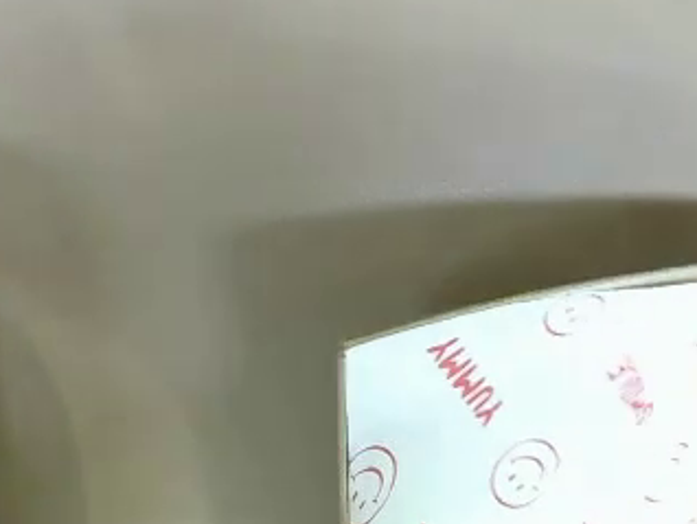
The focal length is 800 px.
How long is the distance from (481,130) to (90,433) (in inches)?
4.27

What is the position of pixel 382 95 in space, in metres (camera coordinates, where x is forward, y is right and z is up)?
(0.159, 0.007, 0.034)

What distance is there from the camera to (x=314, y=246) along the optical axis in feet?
0.545

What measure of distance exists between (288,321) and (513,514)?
0.067 m

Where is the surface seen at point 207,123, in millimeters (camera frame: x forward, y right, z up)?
(157, -28, 28)

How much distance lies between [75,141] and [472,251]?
0.086m

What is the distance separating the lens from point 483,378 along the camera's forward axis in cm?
15.8

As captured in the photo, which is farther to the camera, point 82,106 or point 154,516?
point 154,516

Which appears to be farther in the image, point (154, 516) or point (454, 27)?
point (154, 516)

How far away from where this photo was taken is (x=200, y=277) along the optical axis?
0.165 metres

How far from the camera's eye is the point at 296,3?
0.501 ft

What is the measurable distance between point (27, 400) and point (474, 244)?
10.5 centimetres

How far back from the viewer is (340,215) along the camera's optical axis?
16.5 cm

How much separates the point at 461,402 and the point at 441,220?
0.039 metres

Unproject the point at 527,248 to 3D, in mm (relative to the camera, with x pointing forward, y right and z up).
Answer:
(172, 39, 3)

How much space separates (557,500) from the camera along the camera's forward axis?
173 millimetres

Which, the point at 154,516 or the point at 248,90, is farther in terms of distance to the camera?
the point at 154,516

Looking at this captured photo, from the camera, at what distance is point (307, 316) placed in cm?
17.0

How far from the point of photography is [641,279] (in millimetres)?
155

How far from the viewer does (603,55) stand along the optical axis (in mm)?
162

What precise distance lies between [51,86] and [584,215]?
11.6 centimetres
